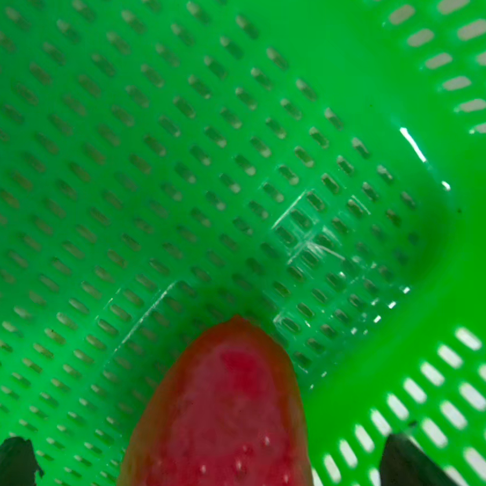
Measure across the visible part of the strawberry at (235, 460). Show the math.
True size ≈ 5.5 cm
Opposite edges: (123, 460), (309, 460)
Apparent size = 309 - 123 = 186 px
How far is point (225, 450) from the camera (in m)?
0.105
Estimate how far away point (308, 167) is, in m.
0.119
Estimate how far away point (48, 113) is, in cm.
11.2
